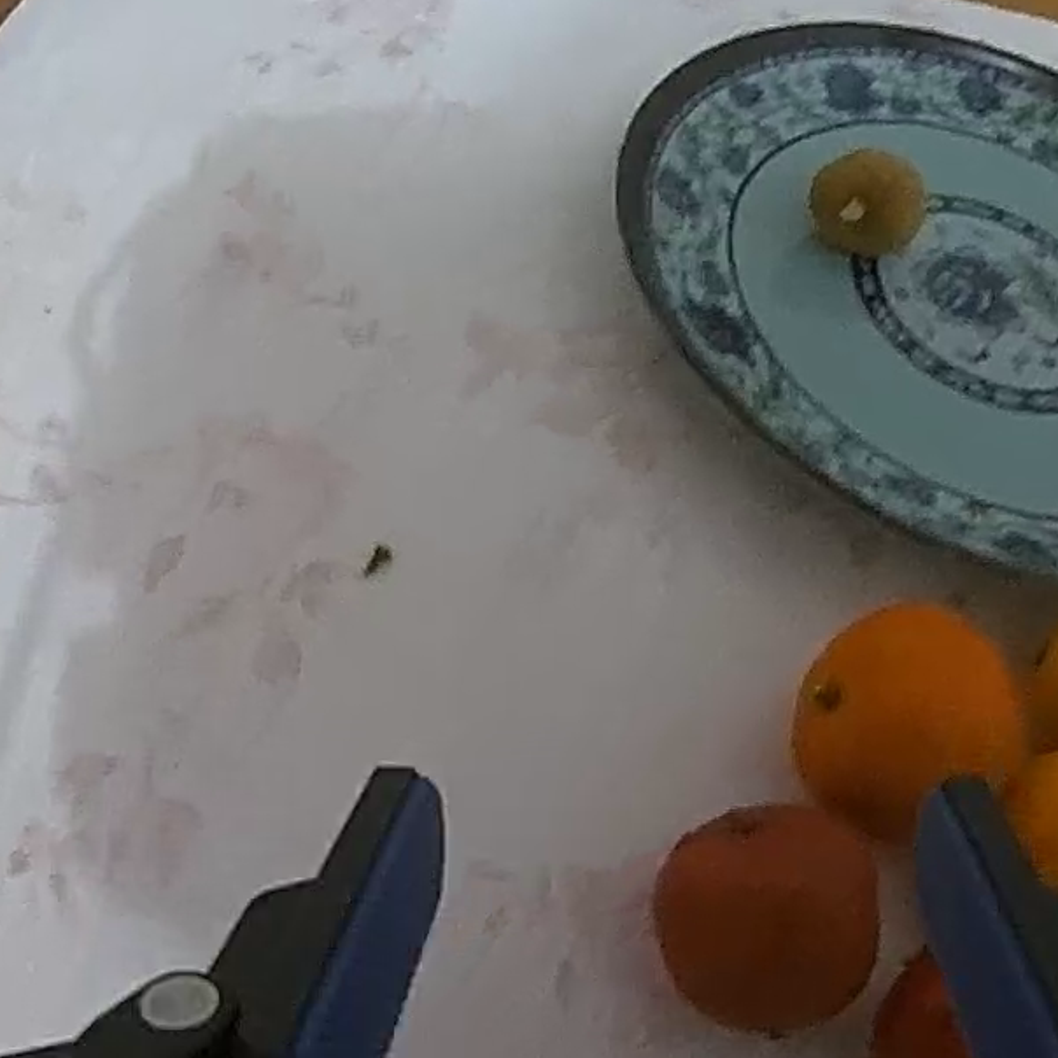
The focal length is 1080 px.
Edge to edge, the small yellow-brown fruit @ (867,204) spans 2.6 centimeters.
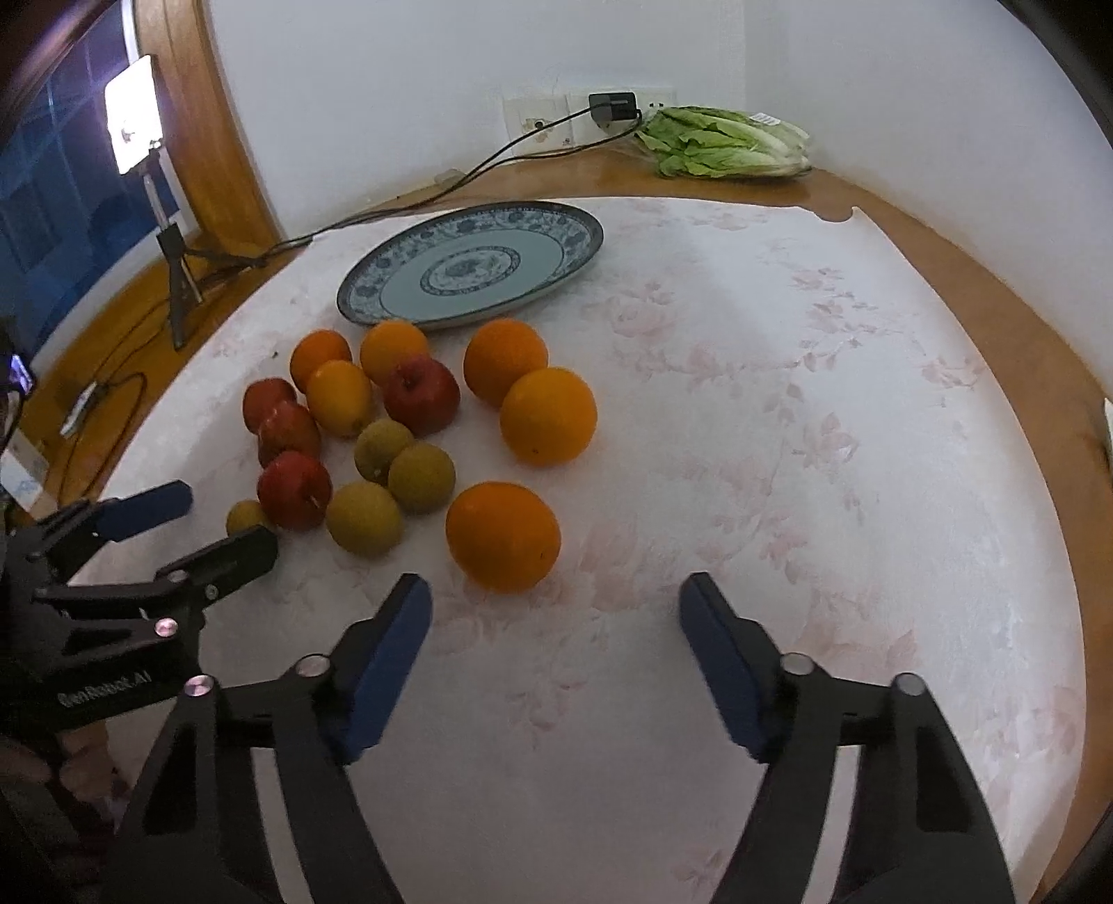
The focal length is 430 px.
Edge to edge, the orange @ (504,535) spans 3.5 centimeters.
